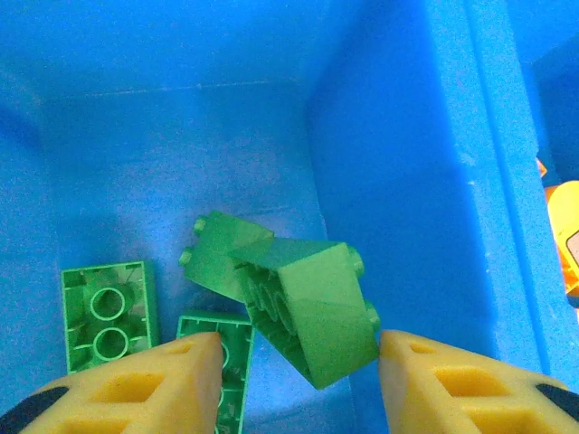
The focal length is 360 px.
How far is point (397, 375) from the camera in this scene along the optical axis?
76mm

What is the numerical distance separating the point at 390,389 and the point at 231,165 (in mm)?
126

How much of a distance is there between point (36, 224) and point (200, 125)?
83mm

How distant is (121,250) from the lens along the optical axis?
0.163m

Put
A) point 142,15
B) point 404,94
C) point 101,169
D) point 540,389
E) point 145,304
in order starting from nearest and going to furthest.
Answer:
1. point 540,389
2. point 404,94
3. point 142,15
4. point 145,304
5. point 101,169

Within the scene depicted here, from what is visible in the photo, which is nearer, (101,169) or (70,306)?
(70,306)

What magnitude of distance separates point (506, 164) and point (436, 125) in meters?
0.018

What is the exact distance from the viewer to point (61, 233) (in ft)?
0.522

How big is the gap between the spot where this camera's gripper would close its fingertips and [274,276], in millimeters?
21

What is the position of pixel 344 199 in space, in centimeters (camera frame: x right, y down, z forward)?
(2.1, -0.8, 14.8)

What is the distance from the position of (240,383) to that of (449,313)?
0.094 m

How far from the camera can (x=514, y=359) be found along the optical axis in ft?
0.247

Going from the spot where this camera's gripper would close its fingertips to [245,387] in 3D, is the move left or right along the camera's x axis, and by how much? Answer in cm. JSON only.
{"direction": "left", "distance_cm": 2.1}

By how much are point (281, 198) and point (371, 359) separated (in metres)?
0.104

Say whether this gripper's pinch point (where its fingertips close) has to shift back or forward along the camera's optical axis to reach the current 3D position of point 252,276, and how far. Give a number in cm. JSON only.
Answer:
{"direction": "forward", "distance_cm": 2.7}

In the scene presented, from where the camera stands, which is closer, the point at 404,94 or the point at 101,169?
the point at 404,94

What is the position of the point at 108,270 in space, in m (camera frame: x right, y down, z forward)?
(-0.077, 0.022, 0.147)

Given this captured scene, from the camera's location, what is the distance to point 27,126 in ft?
0.491

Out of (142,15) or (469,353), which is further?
(142,15)

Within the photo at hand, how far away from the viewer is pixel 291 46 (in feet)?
0.496

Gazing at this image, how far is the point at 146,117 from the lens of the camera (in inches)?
6.62

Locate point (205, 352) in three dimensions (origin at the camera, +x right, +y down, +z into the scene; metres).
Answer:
(-0.020, 0.030, 0.079)

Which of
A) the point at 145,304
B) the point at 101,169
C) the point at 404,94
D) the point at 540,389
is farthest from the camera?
the point at 101,169

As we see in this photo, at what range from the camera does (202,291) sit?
16.8 cm

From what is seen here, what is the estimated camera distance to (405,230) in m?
0.106

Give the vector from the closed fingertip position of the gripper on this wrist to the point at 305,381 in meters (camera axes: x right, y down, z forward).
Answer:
(0.004, 0.045, 0.080)

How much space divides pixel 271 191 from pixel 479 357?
0.406 feet
